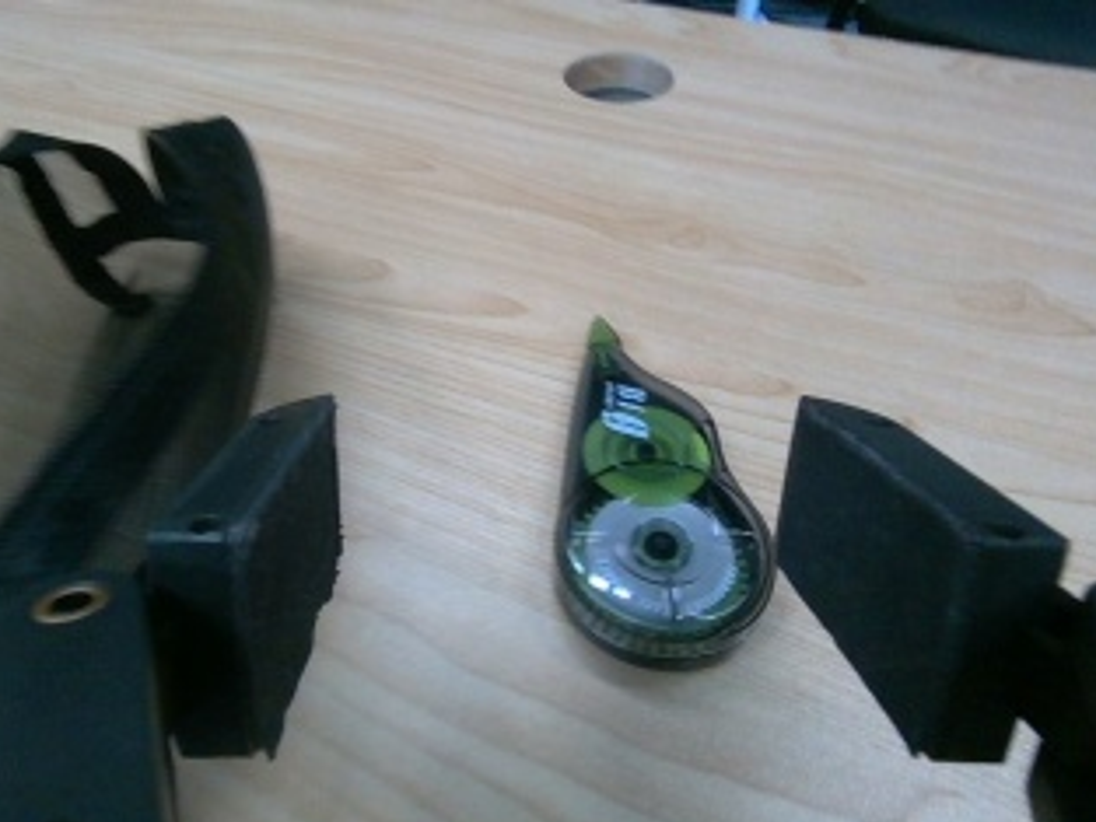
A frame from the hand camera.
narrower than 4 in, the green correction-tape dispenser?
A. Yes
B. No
A.
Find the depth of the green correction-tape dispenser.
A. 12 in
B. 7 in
B.
